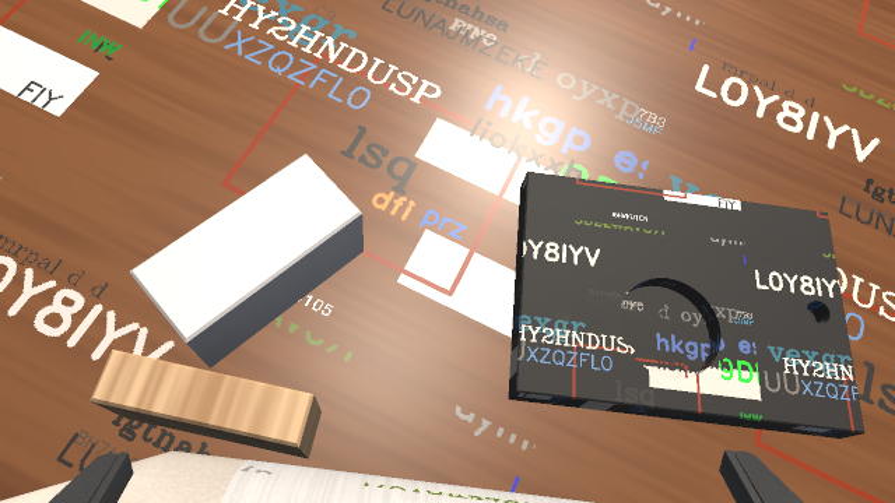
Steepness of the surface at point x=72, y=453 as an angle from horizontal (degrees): 0
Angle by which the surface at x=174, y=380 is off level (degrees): 0
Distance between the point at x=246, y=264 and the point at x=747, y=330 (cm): 14.7
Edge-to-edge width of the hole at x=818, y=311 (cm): 0.7
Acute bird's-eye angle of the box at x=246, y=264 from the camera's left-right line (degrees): 43
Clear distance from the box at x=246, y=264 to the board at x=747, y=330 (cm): 4.9
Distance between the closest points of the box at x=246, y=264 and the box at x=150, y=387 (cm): 0.5
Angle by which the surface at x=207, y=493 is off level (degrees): 44
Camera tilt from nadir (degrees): 25
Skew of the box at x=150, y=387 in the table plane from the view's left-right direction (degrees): 11
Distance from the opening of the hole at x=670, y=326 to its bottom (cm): 0.7
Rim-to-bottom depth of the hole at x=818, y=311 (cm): 0.7
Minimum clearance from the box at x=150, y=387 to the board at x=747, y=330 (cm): 5.4
